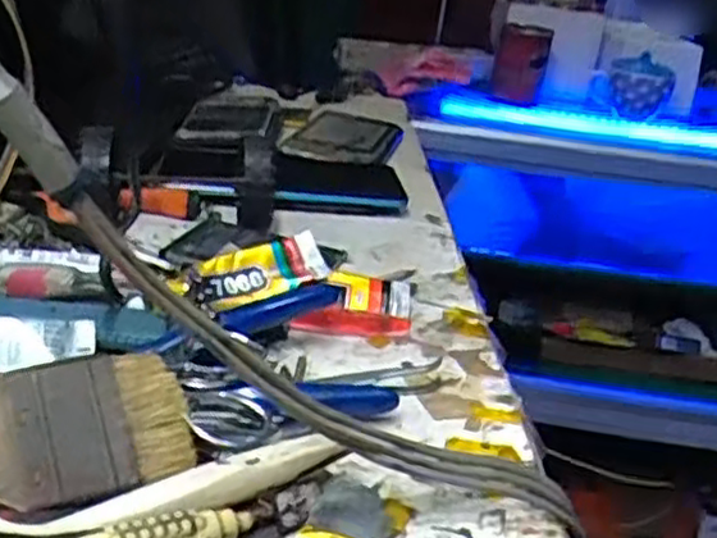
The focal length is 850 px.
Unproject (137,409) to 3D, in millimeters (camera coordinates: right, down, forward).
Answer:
(-69, 43, 264)

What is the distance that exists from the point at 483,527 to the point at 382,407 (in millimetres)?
64

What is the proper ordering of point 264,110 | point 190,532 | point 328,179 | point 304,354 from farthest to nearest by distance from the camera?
point 264,110, point 328,179, point 304,354, point 190,532

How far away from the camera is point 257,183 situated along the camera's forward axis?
0.480 meters

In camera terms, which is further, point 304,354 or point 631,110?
point 631,110

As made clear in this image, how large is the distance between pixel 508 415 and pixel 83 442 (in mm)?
163

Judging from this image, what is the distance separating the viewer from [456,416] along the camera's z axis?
0.332m

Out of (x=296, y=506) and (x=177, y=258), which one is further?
(x=177, y=258)

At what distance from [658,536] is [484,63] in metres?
0.732

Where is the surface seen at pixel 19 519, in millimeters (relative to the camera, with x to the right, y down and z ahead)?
(-92, 68, 231)

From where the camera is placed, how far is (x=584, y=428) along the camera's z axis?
1.140 meters

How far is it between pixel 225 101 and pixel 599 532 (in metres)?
0.865

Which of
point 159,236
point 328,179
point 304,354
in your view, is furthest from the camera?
point 328,179

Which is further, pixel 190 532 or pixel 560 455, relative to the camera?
pixel 560 455

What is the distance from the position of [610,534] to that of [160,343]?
42.51 inches

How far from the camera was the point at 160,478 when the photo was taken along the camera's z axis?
25.4 centimetres

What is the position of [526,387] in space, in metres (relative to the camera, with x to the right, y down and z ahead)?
(0.222, 0.156, 1.132)

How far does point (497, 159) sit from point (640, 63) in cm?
29.0

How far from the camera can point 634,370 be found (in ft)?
3.949

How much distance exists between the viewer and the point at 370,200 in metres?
0.562

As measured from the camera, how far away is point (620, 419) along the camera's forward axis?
113.1 cm

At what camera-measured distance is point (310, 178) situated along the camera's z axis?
24.96 inches

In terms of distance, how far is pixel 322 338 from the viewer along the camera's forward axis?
0.382 meters
